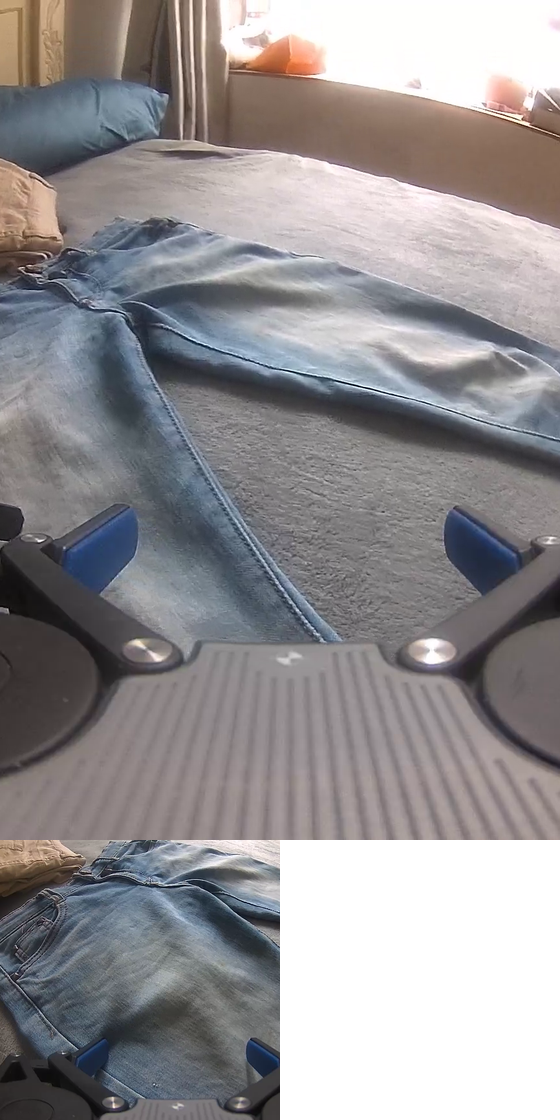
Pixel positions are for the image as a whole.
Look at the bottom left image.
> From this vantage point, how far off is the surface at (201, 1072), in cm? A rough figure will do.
13
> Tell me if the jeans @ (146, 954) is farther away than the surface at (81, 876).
no
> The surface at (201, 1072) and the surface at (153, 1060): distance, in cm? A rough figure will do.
3
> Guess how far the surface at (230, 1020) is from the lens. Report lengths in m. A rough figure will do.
0.15
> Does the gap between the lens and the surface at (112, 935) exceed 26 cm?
no
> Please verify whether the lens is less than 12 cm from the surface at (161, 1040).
no
